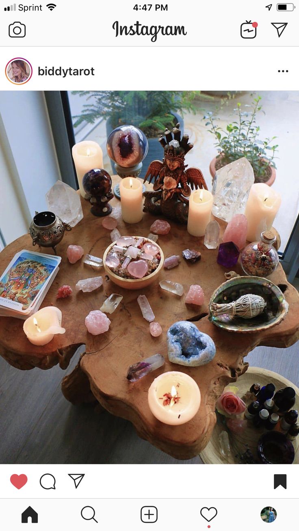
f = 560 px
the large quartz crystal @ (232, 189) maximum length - 143 millimeters
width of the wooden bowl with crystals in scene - 111 millimeters
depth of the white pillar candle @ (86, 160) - 1251 millimeters
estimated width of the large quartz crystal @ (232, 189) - 81 millimeters
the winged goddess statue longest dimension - 201 millimeters
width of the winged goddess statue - 128 millimeters
